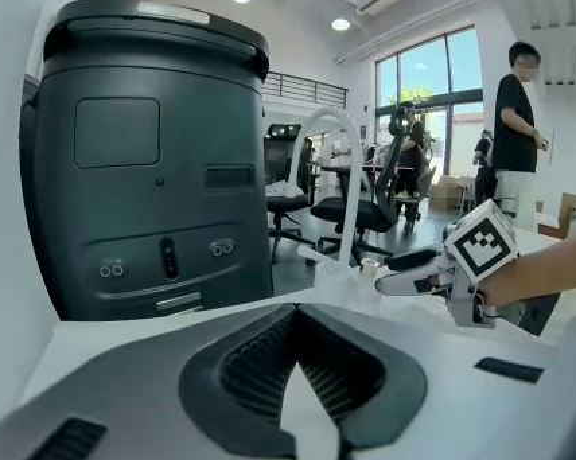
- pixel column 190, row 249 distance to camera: 39.2 cm.
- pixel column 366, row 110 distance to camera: 457.5 cm.
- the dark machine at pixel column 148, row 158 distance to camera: 29.3 cm.
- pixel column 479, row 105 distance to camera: 238.0 cm.
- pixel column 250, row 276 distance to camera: 52.2 cm.
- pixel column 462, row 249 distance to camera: 18.8 cm.
